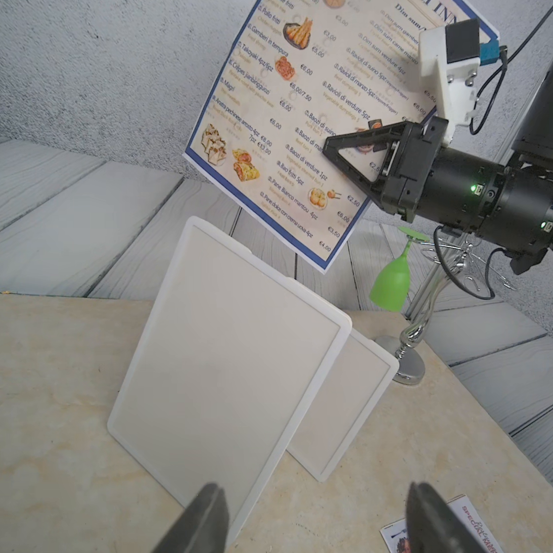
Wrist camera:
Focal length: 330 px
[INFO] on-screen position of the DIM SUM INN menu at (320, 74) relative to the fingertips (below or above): above
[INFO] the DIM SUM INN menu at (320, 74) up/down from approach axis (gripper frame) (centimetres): up: 12.8
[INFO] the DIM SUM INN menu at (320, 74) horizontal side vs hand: right
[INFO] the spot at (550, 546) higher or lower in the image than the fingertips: lower
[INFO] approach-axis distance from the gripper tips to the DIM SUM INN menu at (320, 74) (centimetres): 29.4
